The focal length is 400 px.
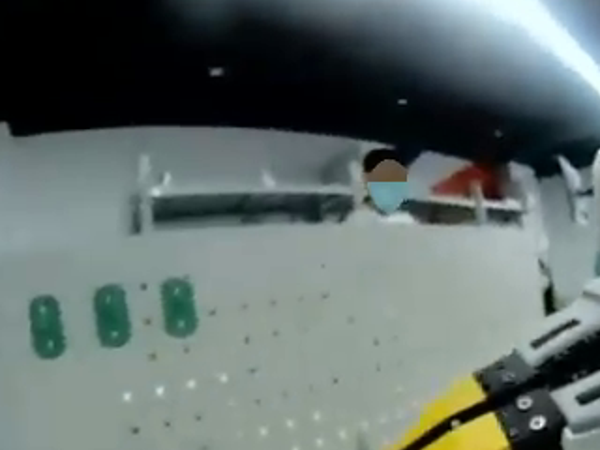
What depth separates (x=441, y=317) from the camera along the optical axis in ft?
1.38

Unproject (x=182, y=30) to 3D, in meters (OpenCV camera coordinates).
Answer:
(-0.692, -1.175, 2.093)

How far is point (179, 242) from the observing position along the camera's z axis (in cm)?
29.9

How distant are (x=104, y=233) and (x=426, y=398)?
8.656ft

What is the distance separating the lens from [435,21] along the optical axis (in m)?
2.32

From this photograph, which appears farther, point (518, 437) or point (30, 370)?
point (30, 370)

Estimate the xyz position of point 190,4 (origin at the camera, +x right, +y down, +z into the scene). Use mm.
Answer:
(-613, -1252, 1917)

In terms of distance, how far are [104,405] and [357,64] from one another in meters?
2.83

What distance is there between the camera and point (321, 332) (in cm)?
34.0

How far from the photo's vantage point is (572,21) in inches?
85.93

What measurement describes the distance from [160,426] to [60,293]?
0.12 meters

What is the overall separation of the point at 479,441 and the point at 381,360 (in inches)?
10.29

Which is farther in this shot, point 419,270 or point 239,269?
point 419,270

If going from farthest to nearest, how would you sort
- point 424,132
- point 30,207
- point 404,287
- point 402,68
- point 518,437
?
point 424,132, point 402,68, point 30,207, point 404,287, point 518,437

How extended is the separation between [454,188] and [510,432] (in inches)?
177.36

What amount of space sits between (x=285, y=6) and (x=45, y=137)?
186.9cm

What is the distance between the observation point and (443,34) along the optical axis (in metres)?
2.44

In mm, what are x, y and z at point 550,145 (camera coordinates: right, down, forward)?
(3053, -1174, 4249)

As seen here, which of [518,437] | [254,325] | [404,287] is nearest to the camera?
[518,437]

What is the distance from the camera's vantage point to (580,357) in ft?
0.42

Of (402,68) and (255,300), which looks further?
(402,68)

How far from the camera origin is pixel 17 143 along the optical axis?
235.7 centimetres

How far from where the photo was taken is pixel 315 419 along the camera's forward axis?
31.7cm
